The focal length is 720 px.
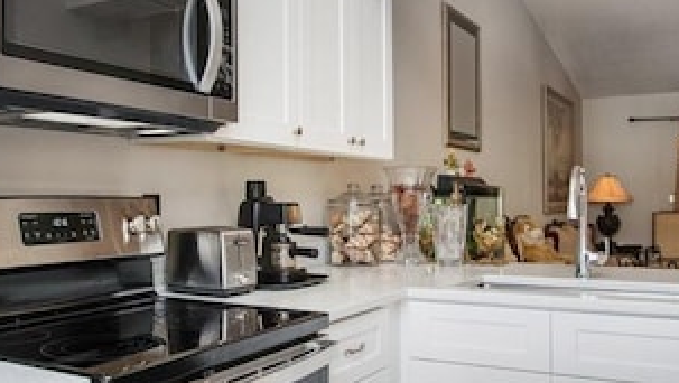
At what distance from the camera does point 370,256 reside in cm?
286

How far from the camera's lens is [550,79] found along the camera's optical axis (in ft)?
23.3

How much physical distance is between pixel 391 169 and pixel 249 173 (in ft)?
2.53

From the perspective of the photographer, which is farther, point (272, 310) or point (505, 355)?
point (505, 355)

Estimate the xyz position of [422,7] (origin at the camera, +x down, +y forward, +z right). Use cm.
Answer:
(-105, 412, 47)

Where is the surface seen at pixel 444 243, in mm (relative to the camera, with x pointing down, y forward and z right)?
(202, 2833, 409)

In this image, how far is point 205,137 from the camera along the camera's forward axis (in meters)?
1.89

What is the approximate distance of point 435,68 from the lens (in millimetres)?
4279

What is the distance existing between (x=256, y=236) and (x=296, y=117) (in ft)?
1.26

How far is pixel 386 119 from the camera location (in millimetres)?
2766

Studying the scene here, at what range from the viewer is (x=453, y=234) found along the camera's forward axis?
9.26ft

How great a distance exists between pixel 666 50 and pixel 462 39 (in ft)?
11.1

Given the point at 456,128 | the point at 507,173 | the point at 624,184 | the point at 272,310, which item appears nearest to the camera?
the point at 272,310

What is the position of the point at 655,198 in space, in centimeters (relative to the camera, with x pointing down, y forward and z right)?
(8, 824, 355)

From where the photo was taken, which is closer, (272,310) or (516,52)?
(272,310)

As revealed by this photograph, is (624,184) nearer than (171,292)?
No

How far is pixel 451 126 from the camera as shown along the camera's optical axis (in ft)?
14.6

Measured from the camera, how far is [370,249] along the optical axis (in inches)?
112

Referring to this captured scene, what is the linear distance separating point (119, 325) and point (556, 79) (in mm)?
6563

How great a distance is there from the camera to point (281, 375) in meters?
1.50

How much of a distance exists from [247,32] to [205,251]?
0.62 metres

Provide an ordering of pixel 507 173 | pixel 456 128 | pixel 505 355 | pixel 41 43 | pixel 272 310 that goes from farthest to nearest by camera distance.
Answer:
pixel 507 173, pixel 456 128, pixel 505 355, pixel 272 310, pixel 41 43

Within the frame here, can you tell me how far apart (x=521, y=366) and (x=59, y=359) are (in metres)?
1.31
